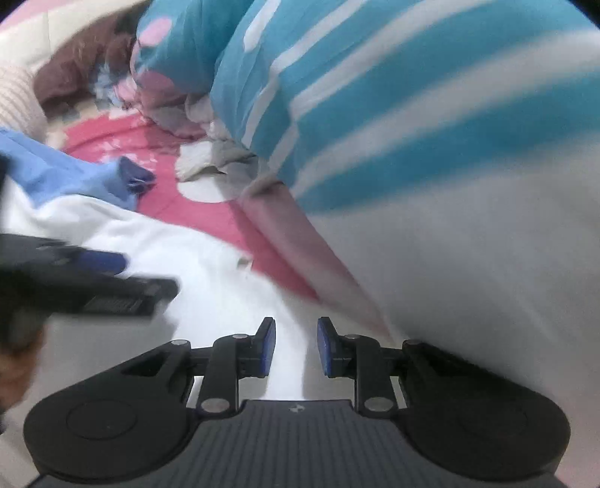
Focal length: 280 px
Prompt: Along the viewing direction, how far away is point column 289, row 344 (centimetres)? Roughly is fine.
Response: 17cm.

Prompt: Guess how far point column 193, row 321 is from the lens. Answer in centimetres. Roughly is fine.
Response: 18cm.

Prompt: I need the actual distance from point column 289, row 344 to point column 213, row 297, not the on-screen one. Answer in centimetres. Roughly is fine.
Response: 7cm.

